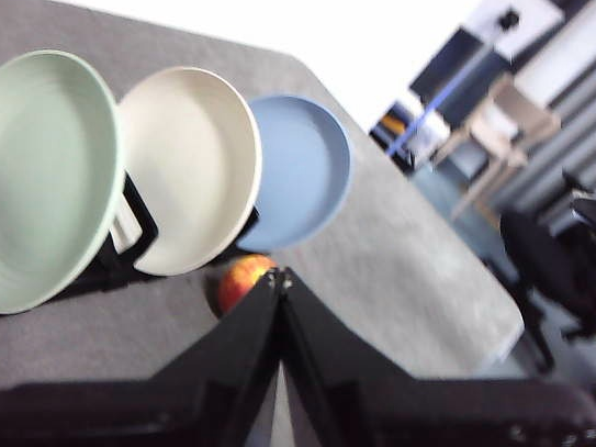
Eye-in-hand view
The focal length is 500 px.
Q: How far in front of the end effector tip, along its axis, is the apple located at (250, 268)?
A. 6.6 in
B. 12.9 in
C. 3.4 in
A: B
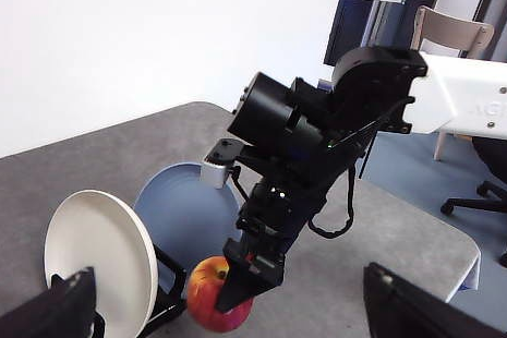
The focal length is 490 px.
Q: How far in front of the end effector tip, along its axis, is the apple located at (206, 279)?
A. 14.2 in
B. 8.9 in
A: A
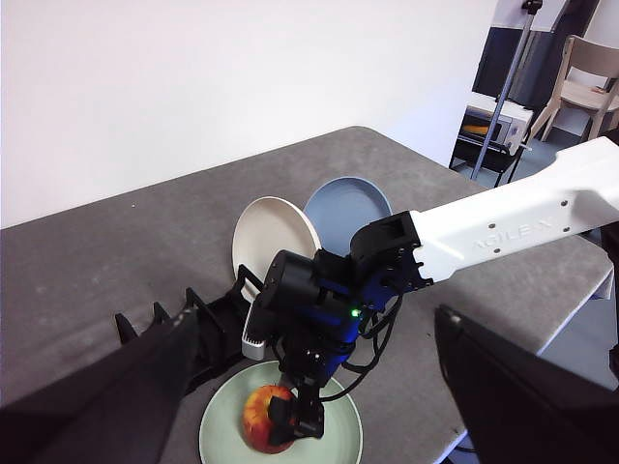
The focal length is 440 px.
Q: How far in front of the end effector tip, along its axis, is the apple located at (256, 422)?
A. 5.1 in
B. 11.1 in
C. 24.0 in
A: B
